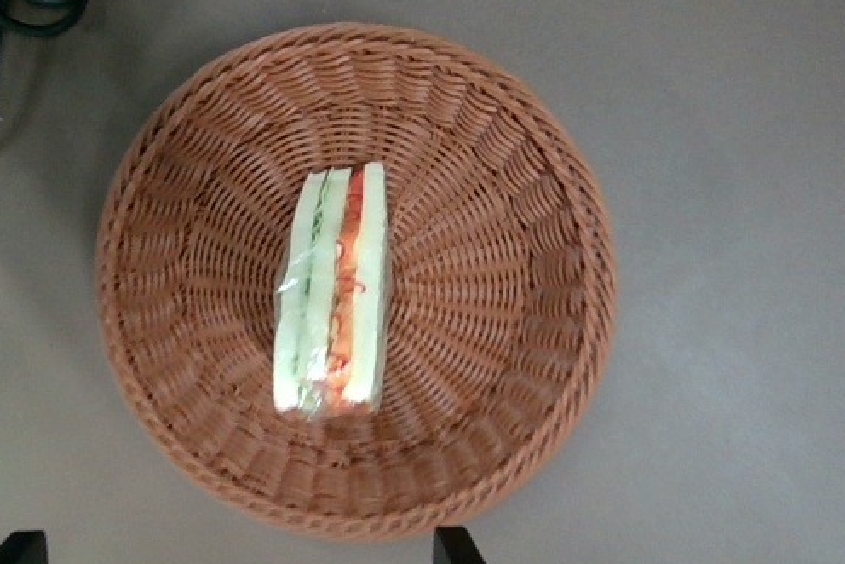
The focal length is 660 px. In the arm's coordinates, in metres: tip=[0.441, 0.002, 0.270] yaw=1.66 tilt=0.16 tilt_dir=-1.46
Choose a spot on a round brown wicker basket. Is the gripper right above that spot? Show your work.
Round brown wicker basket: pixel (501, 292)
Where the gripper would land: (347, 379)
Offset right in the image: about 0.081 m
Offset up in the image: about 0.026 m
Image right, in the arm's axes = (cos(yaw), sin(yaw)) = (cos(1.66), sin(1.66)) = (-0.089, 0.996)
Image up, in the arm's axes = (-sin(yaw), cos(yaw)) = (-0.996, -0.089)
Move = offset right * image right + offset up * image up = 0.081 * (-0.089, 0.996) + 0.026 * (-0.996, -0.089) = (-0.033, 0.078) m
Goal = tip + move = (0.441, 0.002) + (-0.033, 0.078) = (0.408, 0.080) m
Length of the move = sqrt((-0.033)^2 + 0.078^2) = 0.085 m
Lined up (within 0.02 m)? 0.085 >= 0.02, so no
